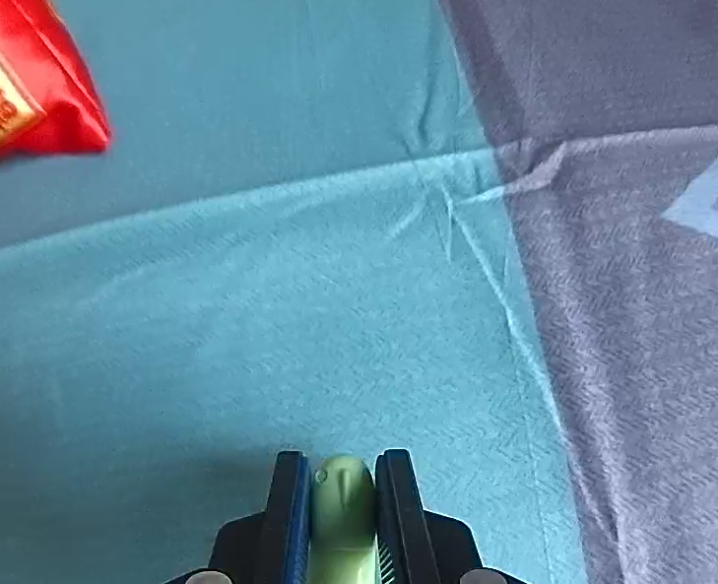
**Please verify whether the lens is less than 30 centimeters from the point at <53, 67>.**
yes

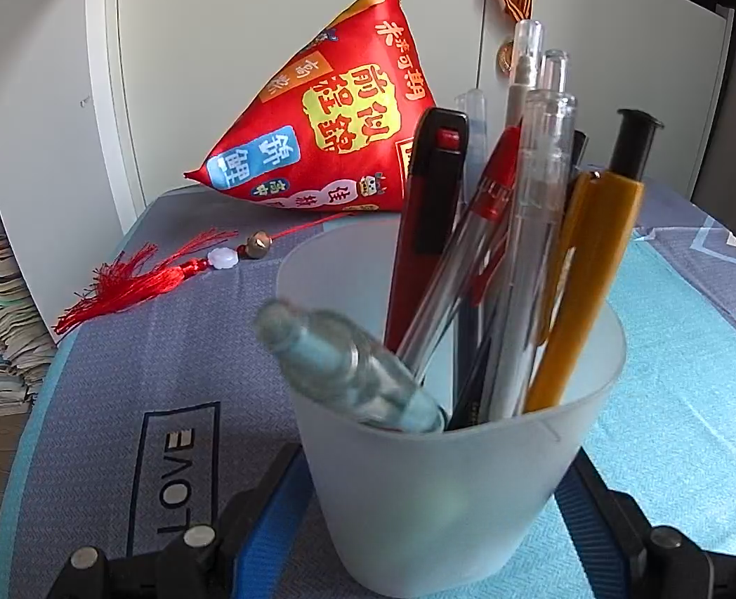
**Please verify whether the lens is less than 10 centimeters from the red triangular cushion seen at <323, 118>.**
no

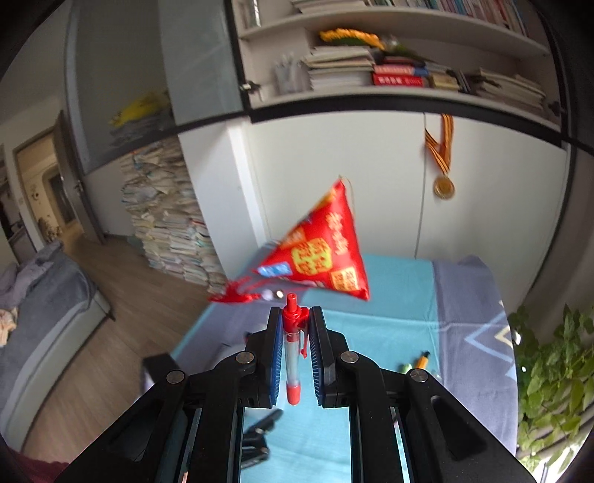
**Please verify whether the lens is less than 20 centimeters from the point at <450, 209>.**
no

